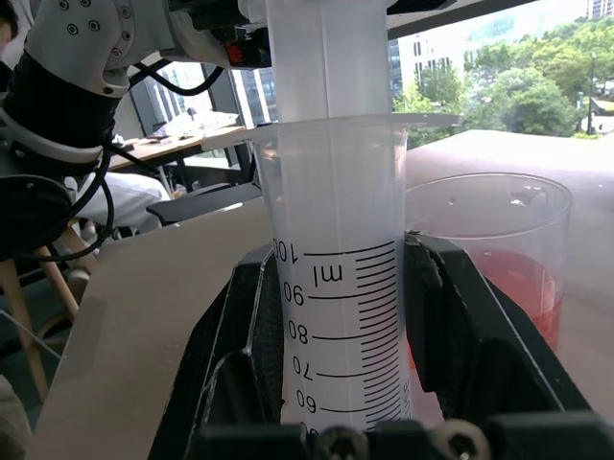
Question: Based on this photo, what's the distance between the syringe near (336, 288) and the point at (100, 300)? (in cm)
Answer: ~41.0 centimeters

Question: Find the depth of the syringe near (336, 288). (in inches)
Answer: ~3.3 inches

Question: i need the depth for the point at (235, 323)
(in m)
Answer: ~0.068 meters

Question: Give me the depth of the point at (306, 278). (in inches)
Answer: ~3.3 inches

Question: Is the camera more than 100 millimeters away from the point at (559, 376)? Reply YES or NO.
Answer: NO

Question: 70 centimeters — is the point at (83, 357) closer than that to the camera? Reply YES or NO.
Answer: YES

